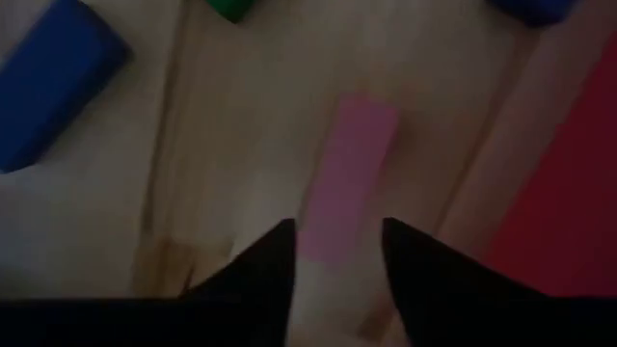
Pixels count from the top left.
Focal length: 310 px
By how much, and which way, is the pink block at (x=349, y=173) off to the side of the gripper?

Right: 0.2in

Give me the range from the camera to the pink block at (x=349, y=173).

5.1in

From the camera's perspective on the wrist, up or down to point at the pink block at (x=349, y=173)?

Up

